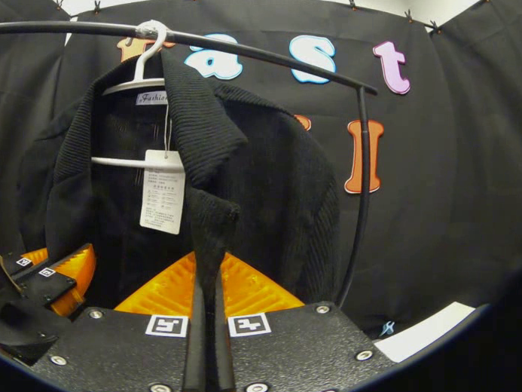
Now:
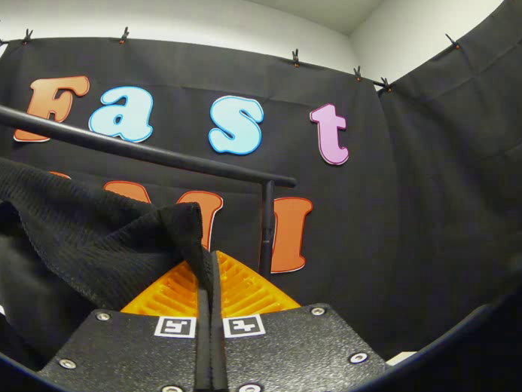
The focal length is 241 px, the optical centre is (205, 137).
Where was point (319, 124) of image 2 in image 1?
[382, 58]
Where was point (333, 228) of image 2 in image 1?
[401, 151]
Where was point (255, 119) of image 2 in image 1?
[328, 54]
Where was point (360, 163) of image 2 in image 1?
[420, 94]
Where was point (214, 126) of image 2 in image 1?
[294, 60]
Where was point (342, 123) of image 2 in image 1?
[401, 58]
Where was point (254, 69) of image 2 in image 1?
[319, 13]
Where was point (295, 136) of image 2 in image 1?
[363, 67]
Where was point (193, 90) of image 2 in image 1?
[271, 32]
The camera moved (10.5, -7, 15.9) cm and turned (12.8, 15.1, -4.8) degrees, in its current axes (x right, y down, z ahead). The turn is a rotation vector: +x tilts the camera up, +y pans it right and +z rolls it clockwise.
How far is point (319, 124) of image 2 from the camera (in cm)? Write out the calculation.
Same point in image 1: (382, 58)
Lens distortion: too large to triangulate
Depth by eye ≈ 90.4 cm
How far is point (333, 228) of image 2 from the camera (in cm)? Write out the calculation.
Same point in image 1: (401, 151)
Lens distortion: too large to triangulate
Depth by eye ≈ 74.2 cm
